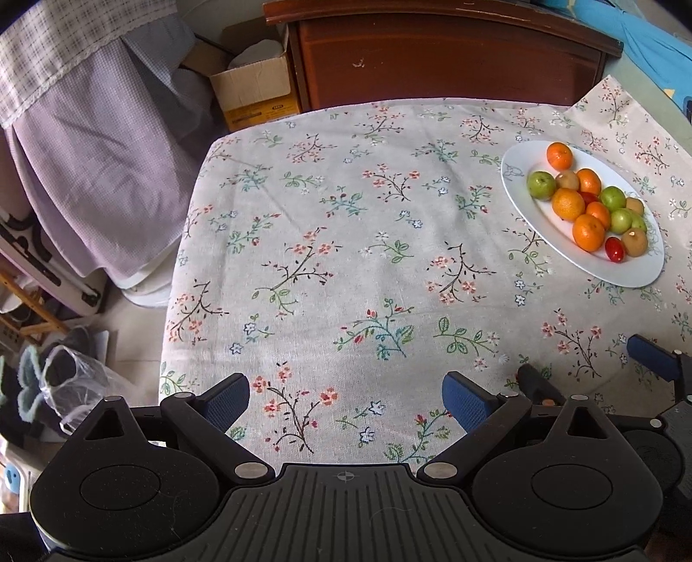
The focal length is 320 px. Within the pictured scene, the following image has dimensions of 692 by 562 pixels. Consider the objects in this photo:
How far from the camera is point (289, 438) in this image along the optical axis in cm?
17.7

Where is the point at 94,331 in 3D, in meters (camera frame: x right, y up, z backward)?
(-0.609, -0.080, -0.604)

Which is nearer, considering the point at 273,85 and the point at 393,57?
the point at 393,57

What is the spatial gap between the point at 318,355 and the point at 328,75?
322mm

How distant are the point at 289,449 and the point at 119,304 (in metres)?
0.716

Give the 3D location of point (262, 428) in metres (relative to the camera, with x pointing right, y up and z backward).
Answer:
(-0.051, -0.079, -0.181)

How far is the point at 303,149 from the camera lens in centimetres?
33.2

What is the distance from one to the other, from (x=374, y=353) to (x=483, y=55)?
385mm

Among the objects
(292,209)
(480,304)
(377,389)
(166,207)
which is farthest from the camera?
(166,207)

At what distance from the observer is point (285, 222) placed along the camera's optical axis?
0.895 ft

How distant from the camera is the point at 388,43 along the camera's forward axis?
283 mm

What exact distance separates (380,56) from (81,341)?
77.4cm

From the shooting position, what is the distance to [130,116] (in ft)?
1.084

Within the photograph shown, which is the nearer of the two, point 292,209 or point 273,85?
point 292,209

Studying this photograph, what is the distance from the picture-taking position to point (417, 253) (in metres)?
0.244

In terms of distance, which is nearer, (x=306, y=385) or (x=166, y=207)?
(x=306, y=385)

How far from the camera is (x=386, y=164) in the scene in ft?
0.997

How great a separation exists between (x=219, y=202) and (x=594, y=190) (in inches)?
14.94

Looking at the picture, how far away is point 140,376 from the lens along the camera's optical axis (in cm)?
55.4

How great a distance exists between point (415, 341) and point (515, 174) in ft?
0.662

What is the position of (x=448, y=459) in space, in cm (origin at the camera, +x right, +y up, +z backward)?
(2.3, -3.6, -6.4)

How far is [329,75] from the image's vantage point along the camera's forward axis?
31.7 centimetres

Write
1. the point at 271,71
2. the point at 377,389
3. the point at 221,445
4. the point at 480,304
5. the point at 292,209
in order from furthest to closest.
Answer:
the point at 271,71 → the point at 292,209 → the point at 480,304 → the point at 377,389 → the point at 221,445
